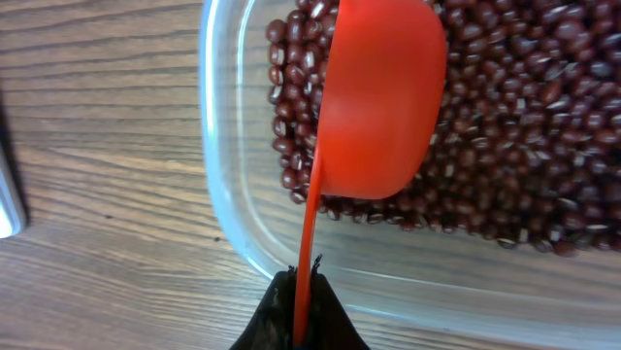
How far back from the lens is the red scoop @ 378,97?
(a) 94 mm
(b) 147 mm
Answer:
a
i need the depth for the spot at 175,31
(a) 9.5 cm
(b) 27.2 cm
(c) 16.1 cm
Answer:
c
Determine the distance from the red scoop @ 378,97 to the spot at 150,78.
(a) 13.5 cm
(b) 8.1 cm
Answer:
a
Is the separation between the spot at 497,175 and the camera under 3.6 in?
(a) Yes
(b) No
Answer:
b
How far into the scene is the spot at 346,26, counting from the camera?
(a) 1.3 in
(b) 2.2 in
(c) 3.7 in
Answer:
c
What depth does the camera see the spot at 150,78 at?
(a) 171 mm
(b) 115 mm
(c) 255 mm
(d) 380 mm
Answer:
a
